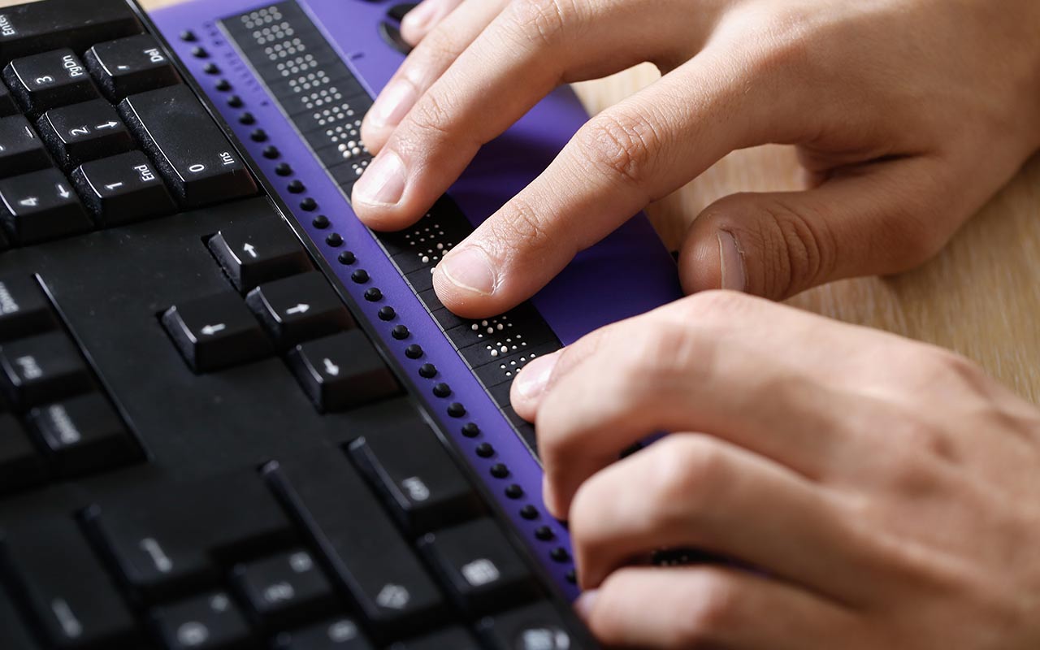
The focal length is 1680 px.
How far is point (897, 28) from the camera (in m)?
0.342
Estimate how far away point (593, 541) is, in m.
0.244
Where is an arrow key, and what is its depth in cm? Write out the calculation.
Pixel: (215, 331)
Edge pixels: (162, 320), (270, 344)
Size in the image = √((270 − 162)² + (344 − 320)²) = 111 px
Real size ≈ 1.7 cm
Depth = focal length × real size ÷ size in the image = 1680 × 1.7 ÷ 111 = 25.7 cm
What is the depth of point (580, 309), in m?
0.293
